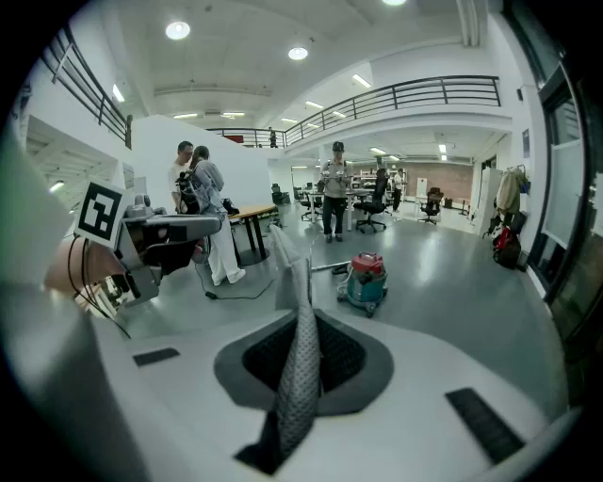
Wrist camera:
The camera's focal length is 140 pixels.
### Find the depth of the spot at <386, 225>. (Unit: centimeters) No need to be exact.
308 cm

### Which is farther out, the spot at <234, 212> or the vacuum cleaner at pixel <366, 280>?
the spot at <234, 212>

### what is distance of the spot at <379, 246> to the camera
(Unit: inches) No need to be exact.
85 in

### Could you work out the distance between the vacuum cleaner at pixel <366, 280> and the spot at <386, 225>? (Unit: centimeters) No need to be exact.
265 cm

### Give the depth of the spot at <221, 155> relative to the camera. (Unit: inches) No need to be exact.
127 in

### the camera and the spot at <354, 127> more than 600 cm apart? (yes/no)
no

